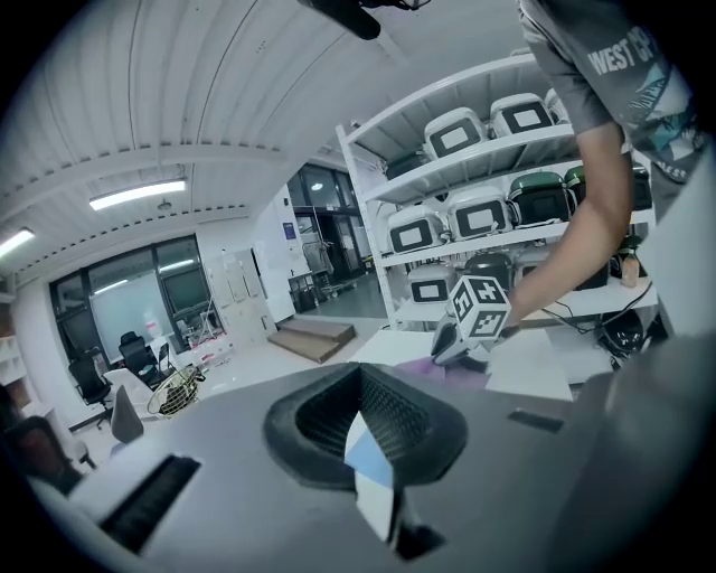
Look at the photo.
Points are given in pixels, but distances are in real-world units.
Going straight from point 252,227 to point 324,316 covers 8.5 feet.
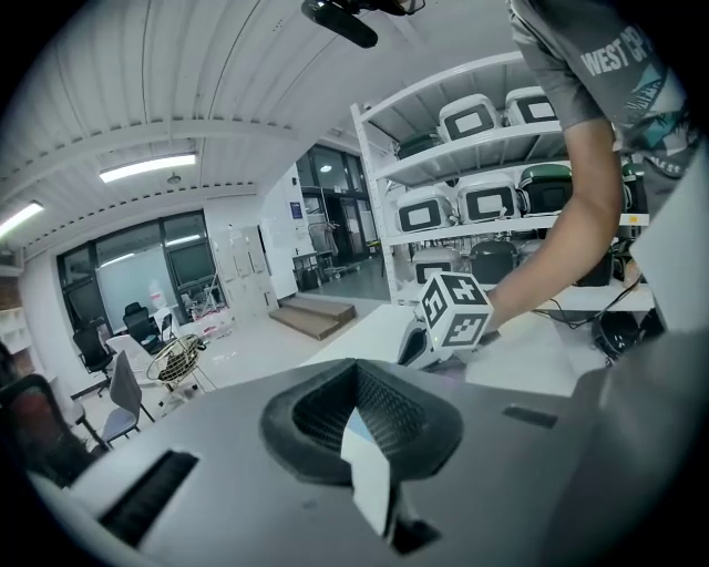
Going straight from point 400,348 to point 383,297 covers 6.2 feet.
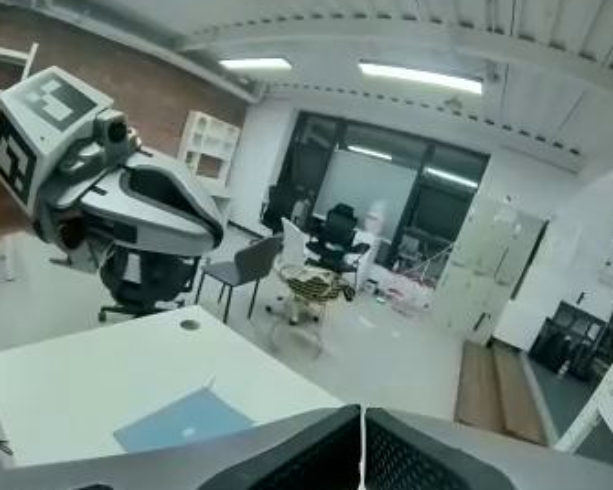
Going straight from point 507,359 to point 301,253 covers 8.4 feet.
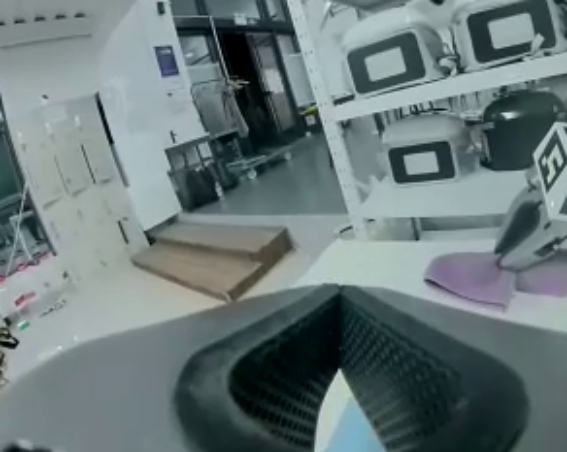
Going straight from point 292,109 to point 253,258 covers 15.0 feet.
